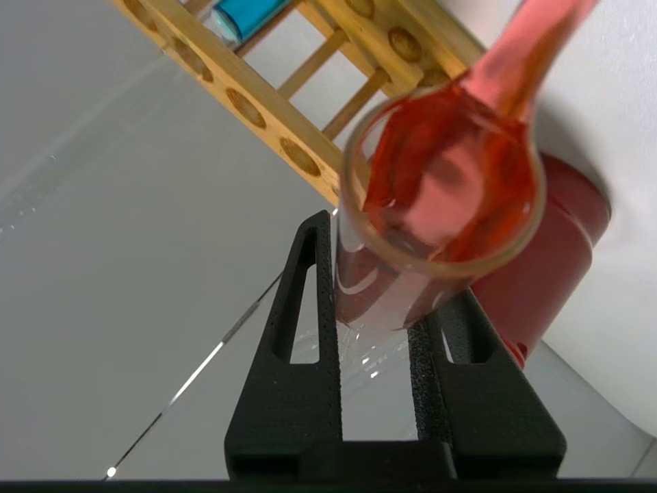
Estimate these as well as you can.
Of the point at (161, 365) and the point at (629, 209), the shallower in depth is the point at (629, 209).
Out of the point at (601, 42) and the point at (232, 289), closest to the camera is the point at (601, 42).
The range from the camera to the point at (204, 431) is 380 millimetres.
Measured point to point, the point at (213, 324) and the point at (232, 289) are 34 millimetres apart.
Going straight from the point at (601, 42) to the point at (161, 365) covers 368 millimetres.
